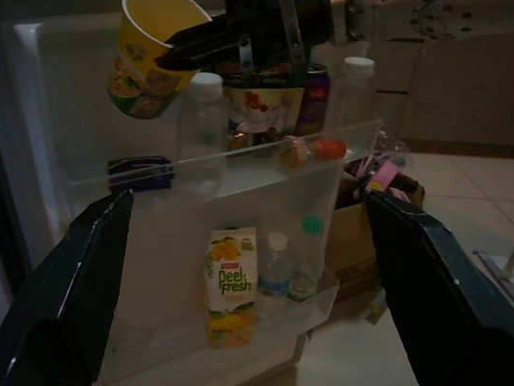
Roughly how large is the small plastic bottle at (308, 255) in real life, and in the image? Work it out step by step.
Actual size ~ 14.7 cm
Endpoints: (303, 300), (314, 215)
Size in pixels = sqrt((314 - 303)**2 + (300 - 215)**2) = 86 px
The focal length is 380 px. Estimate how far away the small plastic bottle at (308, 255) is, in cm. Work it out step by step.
Distance from the camera = focal length * actual size / size in pixels = 380 * 14.7 / 86 = 65.0 cm
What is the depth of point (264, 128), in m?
0.485
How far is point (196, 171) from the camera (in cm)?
42.3
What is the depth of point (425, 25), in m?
0.263
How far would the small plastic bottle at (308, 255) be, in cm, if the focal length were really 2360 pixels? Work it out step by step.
Distance from the camera = focal length * actual size / size in pixels = 2360 * 14.7 / 86 = 403.4 cm
